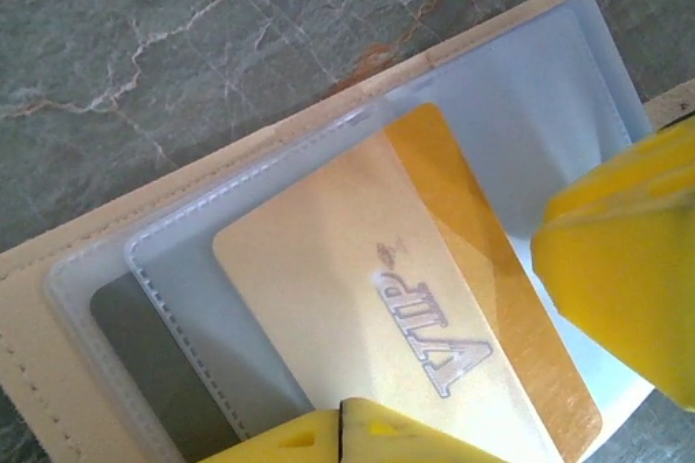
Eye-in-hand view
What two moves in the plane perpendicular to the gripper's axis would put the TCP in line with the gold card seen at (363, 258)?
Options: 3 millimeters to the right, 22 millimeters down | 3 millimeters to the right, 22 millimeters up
3 millimeters to the right, 22 millimeters up
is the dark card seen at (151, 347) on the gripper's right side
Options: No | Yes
No
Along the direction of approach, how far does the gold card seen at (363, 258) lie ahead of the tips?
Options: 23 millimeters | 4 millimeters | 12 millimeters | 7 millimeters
23 millimeters
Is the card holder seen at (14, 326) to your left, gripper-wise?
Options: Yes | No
Yes
